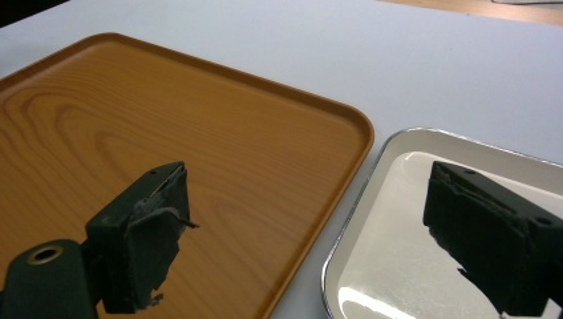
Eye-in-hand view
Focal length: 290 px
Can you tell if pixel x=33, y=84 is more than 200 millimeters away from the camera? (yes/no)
yes

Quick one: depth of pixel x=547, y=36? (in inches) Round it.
Estimated at 12 inches.

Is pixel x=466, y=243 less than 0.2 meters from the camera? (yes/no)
yes

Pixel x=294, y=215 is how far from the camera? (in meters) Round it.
The camera is 0.19 meters from pixel x=294, y=215.

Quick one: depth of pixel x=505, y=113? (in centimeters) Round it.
23 centimeters, roughly.

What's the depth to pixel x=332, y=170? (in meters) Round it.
About 0.21 meters.

